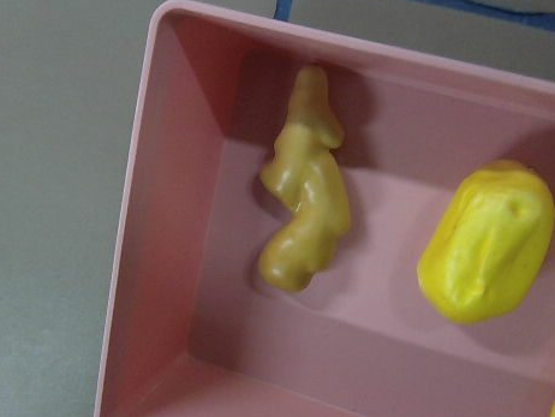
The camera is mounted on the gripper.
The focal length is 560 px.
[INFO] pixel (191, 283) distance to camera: 37.9 centimeters.
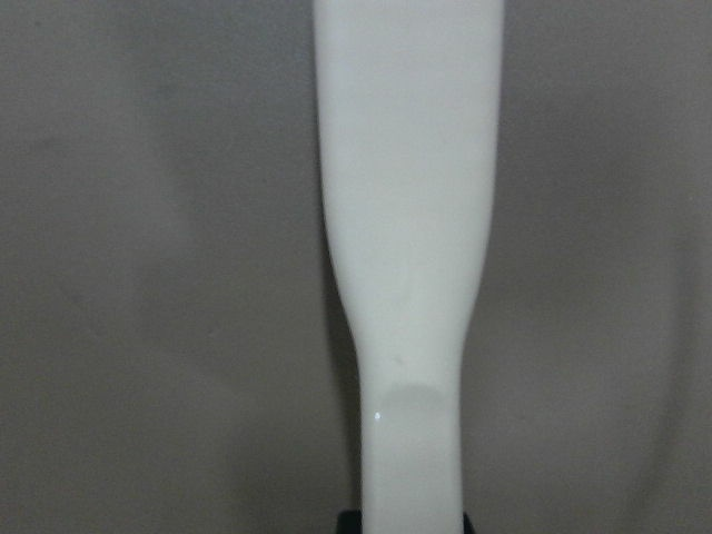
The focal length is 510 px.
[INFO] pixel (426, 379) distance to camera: 14.2 centimeters.
